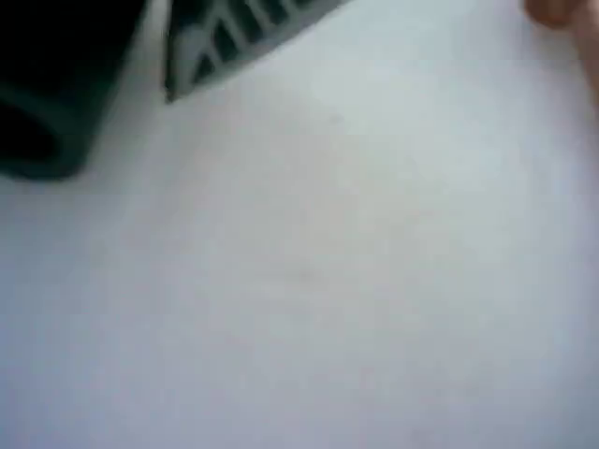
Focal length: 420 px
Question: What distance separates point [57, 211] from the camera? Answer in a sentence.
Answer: The depth is 143 millimeters.

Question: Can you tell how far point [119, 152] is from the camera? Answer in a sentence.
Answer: Its depth is about 133 millimeters.

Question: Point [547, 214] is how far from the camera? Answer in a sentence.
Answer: It's about 133 millimeters away.

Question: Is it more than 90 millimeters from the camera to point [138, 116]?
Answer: yes

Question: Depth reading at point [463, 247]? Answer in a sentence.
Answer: I'd estimate 139 millimeters.

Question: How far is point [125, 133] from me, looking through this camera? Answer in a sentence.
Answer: That's 131 millimeters.

